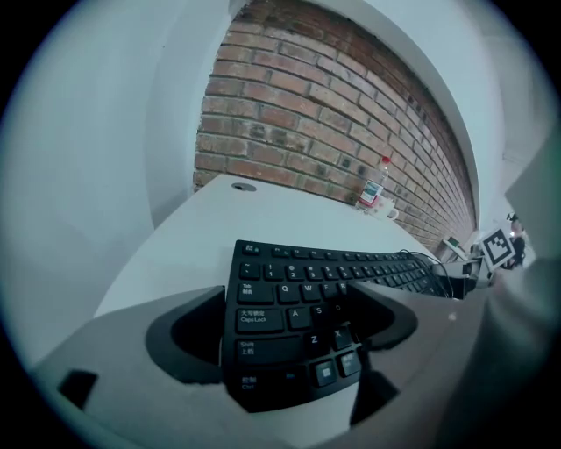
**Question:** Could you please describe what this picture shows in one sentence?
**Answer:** A wide-angle view past a gripper's fingers shows a black keyboard on a white table, with a bottle and a white mug near a brick wall.

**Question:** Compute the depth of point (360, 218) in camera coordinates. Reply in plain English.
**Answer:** Measured from the camera, point (360, 218) is 40.2 cm away.

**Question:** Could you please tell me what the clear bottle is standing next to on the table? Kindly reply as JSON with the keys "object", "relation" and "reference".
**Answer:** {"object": "clear bottle", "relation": "next to", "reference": "white mug"}

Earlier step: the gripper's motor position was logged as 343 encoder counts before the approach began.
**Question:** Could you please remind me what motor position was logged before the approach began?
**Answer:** 343 encoder counts

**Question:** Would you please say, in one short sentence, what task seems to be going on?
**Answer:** The gripper seems to be reaching toward a keyboard, perhaps to press a key or move it.

